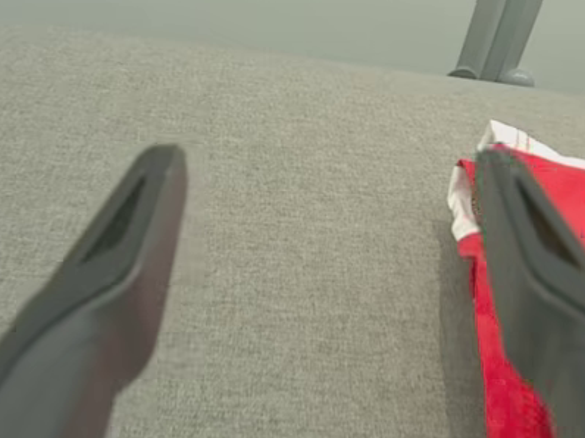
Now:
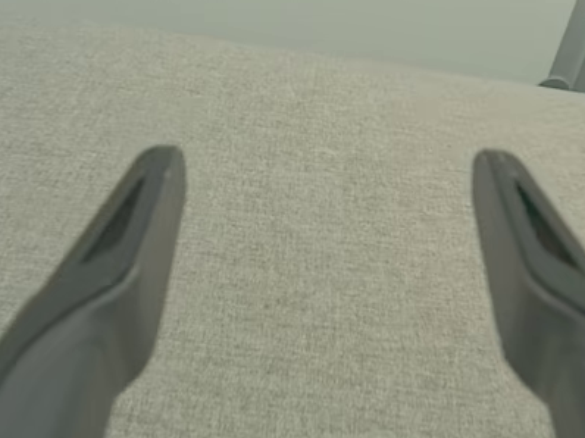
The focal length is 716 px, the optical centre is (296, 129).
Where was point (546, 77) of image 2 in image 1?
[454, 67]
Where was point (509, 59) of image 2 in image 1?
[410, 50]
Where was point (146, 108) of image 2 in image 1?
[51, 102]
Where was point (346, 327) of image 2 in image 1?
[245, 300]
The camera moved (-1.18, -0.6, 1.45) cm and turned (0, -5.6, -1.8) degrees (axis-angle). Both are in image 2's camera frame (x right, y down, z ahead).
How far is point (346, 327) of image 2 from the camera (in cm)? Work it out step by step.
In image 1: (245, 300)
Lens distortion: small
With the camera's turn undone = (245, 300) rotated by (0, 5.6, 1.8) degrees = (310, 299)
Shift in x = 310 - 346 = -36 px
Pixels from centre = 310 - 296 = 14 px
Depth = (focal length × move right - pixels from centre × move ahead) / shift = (716 × (-1.18) - 14 × 1.45) / (-36) = (-844.88 - 20.3) / (-36) = -865.18 / (-36) = 24.0 cm
